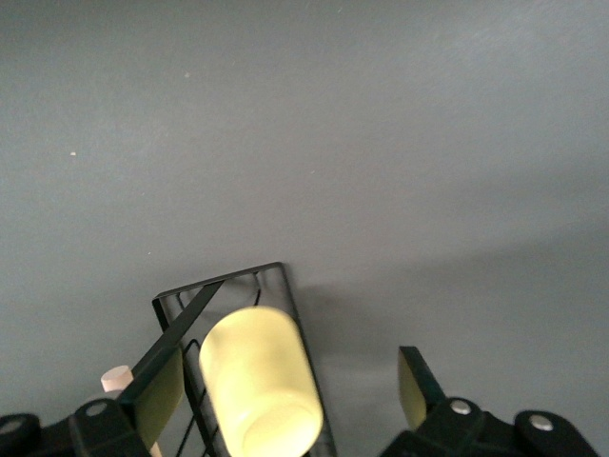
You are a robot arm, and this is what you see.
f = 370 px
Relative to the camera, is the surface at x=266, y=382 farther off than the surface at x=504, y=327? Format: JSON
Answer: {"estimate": false}
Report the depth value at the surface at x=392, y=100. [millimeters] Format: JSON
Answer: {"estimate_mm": 315}
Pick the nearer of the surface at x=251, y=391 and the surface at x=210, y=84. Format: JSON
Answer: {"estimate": "surface at x=251, y=391"}
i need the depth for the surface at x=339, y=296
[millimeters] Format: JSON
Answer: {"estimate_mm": 353}
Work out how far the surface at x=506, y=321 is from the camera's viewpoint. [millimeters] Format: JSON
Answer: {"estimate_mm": 353}
